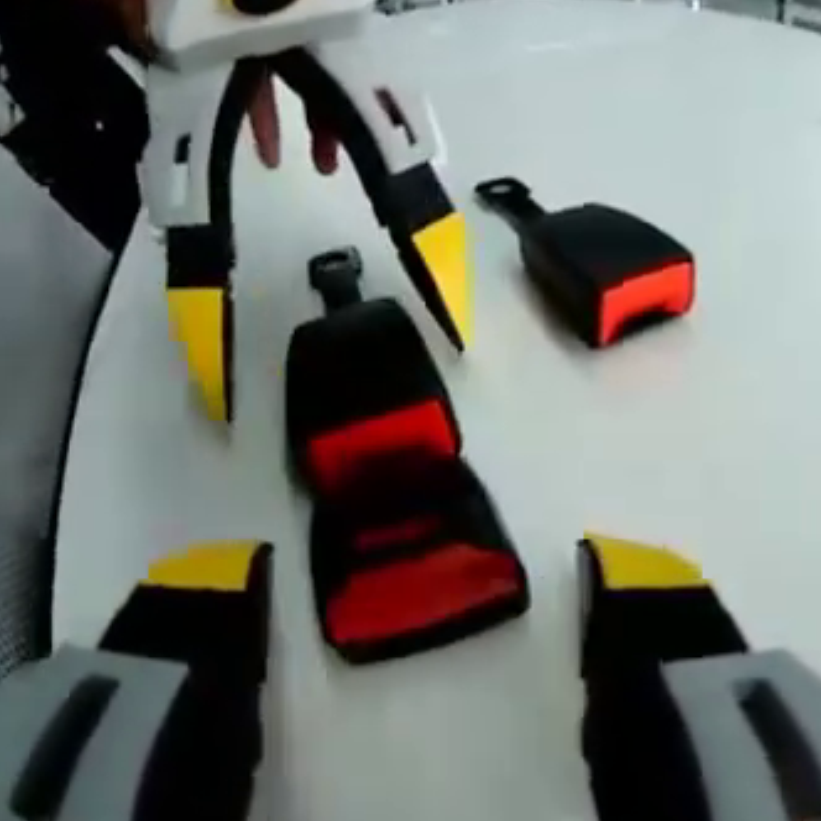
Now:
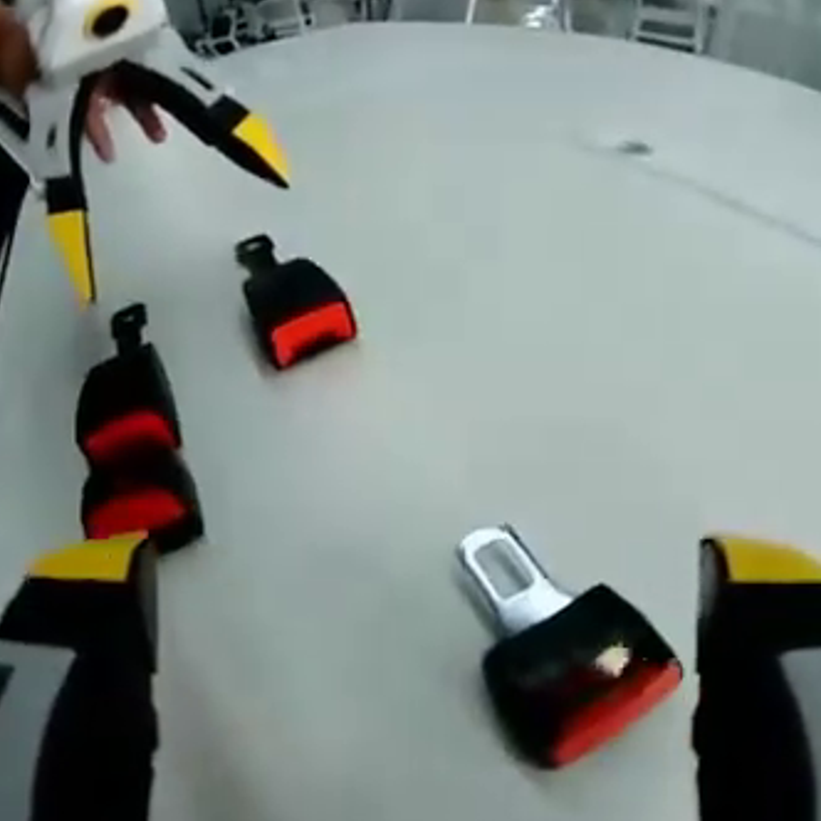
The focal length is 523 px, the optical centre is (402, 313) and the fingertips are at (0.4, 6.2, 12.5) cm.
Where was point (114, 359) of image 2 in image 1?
[327, 320]
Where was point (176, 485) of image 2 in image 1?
[476, 504]
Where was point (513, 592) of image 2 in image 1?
out of view
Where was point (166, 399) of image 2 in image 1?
[436, 377]
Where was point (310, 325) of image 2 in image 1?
[647, 289]
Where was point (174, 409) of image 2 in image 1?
[445, 392]
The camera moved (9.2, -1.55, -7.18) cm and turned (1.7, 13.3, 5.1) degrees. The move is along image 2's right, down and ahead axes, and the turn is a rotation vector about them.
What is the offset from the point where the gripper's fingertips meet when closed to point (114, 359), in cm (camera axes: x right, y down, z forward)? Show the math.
Same point in image 1: (327, 320)
Lens distortion: too large to triangulate
Depth ≈ 25.9 cm
Right of the camera ≈ -16.0 cm
Down from the camera ≈ 2.6 cm
From the fingertips = (right, down, depth) - fingertips = (-16.0, 2.6, 25.9) - (0.4, 6.2, 12.5) = (-16.4, -3.6, 13.4) cm
Between the fingers? no
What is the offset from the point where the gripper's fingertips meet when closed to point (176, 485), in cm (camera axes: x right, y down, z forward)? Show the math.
Same point in image 1: (476, 504)
Lens distortion: too large to triangulate
Depth ≈ 18.9 cm
Right of the camera ≈ -9.1 cm
Down from the camera ≈ 7.0 cm
From the fingertips = (right, down, depth) - fingertips = (-9.1, 7.0, 18.9) - (0.4, 6.2, 12.5) = (-9.5, 0.8, 6.4) cm
Between the fingers? no
